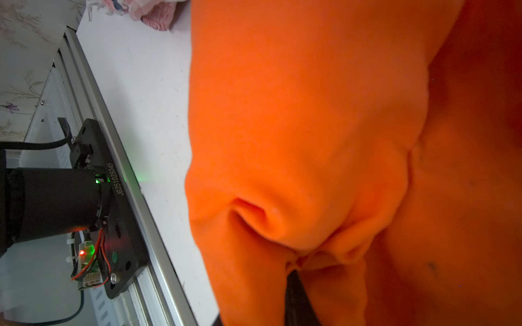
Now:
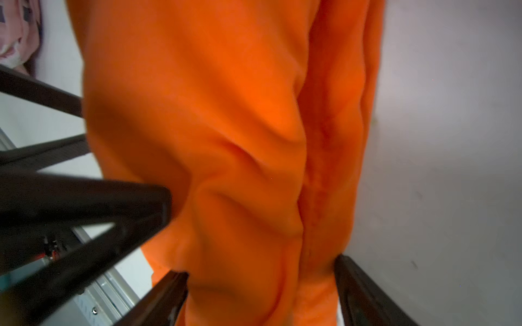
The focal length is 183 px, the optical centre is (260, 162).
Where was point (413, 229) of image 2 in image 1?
out of view
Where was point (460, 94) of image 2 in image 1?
out of view
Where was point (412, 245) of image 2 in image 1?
out of view
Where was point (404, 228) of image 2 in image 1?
out of view
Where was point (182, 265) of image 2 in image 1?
moved
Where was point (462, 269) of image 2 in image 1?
out of view
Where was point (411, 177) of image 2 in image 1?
out of view
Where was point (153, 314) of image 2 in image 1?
on the gripper
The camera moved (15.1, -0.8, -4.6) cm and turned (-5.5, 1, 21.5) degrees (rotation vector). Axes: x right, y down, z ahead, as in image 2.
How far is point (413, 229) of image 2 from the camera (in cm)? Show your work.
Same point in image 1: out of view, so can't triangulate
Depth: about 7.4 cm
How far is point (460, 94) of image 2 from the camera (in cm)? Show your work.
Same point in image 1: out of view, so can't triangulate
Depth: about 6.1 cm
